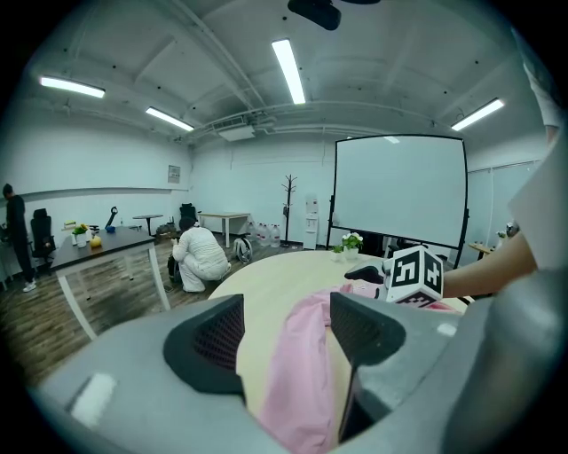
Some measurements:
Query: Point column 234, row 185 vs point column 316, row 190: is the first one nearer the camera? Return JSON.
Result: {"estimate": false}
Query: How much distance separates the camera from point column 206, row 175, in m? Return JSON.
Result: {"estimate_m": 3.84}
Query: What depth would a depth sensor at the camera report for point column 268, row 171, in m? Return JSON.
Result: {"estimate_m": 3.30}
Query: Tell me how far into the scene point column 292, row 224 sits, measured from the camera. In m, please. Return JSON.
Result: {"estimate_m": 3.30}
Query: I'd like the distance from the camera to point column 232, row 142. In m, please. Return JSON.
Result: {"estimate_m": 3.48}
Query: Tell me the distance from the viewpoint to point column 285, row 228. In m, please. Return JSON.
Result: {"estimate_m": 3.34}
